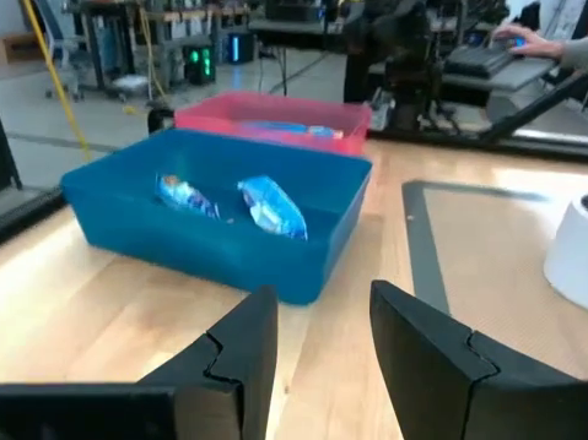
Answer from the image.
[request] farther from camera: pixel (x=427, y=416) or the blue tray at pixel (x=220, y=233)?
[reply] My answer is the blue tray at pixel (x=220, y=233).
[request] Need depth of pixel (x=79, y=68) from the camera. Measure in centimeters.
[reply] Roughly 390.6 cm.
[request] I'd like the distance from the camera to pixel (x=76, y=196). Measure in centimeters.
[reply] Maybe 34.6 cm.
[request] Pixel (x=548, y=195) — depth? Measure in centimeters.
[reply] Maybe 52.6 cm.
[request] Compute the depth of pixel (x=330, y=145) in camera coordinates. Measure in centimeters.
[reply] Around 50.9 cm.
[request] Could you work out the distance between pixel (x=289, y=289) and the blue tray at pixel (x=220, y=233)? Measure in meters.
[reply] Roughly 0.067 m in a straight line.
